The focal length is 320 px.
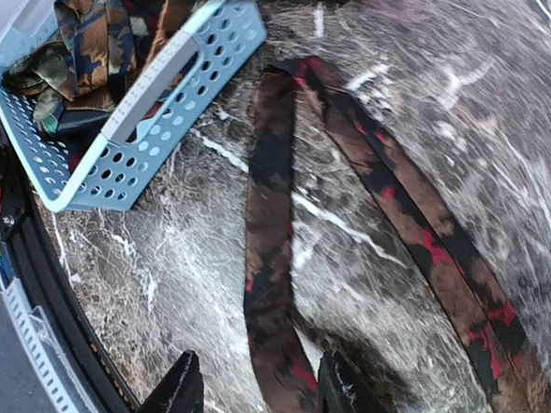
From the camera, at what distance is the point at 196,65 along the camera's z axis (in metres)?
0.199

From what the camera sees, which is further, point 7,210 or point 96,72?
point 7,210

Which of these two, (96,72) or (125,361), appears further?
(125,361)

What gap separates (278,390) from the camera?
15.5 centimetres

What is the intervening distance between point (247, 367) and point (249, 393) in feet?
0.071

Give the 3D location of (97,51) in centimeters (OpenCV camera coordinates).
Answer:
(-14.0, -12.3, 20.7)

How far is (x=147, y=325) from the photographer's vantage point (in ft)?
0.772

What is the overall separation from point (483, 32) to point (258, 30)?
18.7cm

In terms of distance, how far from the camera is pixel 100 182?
0.198 meters

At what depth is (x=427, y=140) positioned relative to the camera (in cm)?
20.3

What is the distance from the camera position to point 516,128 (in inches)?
7.35

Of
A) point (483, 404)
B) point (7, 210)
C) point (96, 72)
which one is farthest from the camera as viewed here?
point (7, 210)

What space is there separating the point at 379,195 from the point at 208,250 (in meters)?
0.127

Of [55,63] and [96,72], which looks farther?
[55,63]

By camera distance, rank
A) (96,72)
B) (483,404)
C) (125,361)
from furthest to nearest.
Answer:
(125,361), (96,72), (483,404)

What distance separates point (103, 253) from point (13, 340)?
20.2 cm

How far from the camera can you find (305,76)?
19.5 centimetres

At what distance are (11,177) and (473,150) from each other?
1.545ft

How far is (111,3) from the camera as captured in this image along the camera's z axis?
232 mm

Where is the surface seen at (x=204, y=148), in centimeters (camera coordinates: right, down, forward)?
(-5.5, -4.5, 24.4)

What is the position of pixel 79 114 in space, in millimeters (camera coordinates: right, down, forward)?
(-167, -79, 231)

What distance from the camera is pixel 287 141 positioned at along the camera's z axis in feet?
0.726
